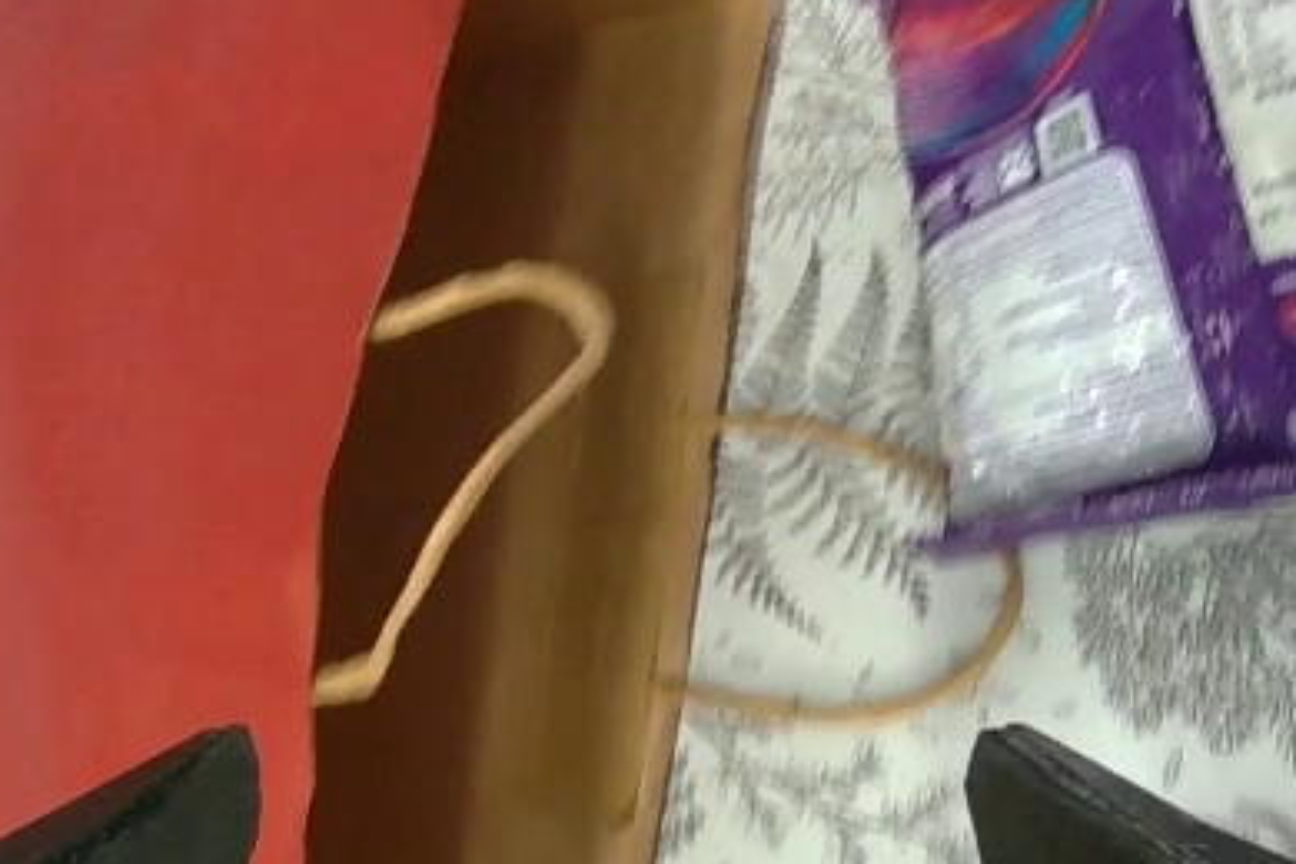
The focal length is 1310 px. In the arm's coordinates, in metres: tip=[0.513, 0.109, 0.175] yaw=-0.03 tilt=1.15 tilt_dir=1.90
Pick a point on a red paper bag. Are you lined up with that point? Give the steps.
Red paper bag: at (154, 127)
Going straight down, the gripper lands at: (1097, 768)
Offset right in the image ≈ -0.163 m
Offset up in the image ≈ 0.146 m
Image right, in the arm's axes = (cos(yaw), sin(yaw)) = (cos(-0.03), sin(-0.03)) = (1.000, -0.030)
Image up, in the arm's axes = (-sin(yaw), cos(yaw)) = (0.030, 1.000)
Move = offset right · image right + offset up · image up = -0.163 · (1.000, -0.030) + 0.146 · (0.030, 1.000) = (-0.159, 0.151) m
New position = tip + move = (0.513, 0.109) + (-0.159, 0.151) = (0.354, 0.260) m
Distance to move = √((-0.159)² + 0.151²) = 0.219 m
Lined up (within 0.02 m)? 0.219 ≥ 0.02, so no
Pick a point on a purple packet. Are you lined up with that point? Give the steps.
Purple packet: at (1224, 94)
Going straight down, the gripper lands at: (1097, 768)
Offset right in the image ≈ 0.043 m
Offset up in the image ≈ 0.124 m
Image right, in the arm's axes = (cos(yaw), sin(yaw)) = (cos(-0.03), sin(-0.03)) = (1.000, -0.030)
Image up, in the arm's axes = (-sin(yaw), cos(yaw)) = (0.030, 1.000)
Move = offset right · image right + offset up · image up = 0.043 · (1.000, -0.030) + 0.124 · (0.030, 1.000) = (0.047, 0.123) m
New position = tip + move = (0.513, 0.109) + (0.047, 0.123) = (0.560, 0.232) m
Distance to move = √(0.047² + 0.123²) = 0.132 m
Lined up (within 0.02 m)? 0.132 ≥ 0.02, so no
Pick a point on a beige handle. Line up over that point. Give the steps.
Beige handle: at (516, 284)
Going straight down, the gripper lands at: (1097, 768)
Offset right in the image ≈ -0.062 m
Offset up in the image ≈ 0.087 m
Image right, in the arm's axes = (cos(yaw), sin(yaw)) = (cos(-0.03), sin(-0.03)) = (1.000, -0.030)
Image up, in the arm's axes = (-sin(yaw), cos(yaw)) = (0.030, 1.000)
Move = offset right · image right + offset up · image up = -0.062 · (1.000, -0.030) + 0.087 · (0.030, 1.000) = (-0.059, 0.089) m
New position = tip + move = (0.513, 0.109) + (-0.059, 0.089) = (0.454, 0.198) m
Distance to move = √((-0.059)² + 0.089²) = 0.107 m
Lined up before the move (within 0.02 m)? 0.107 ≥ 0.02, so no
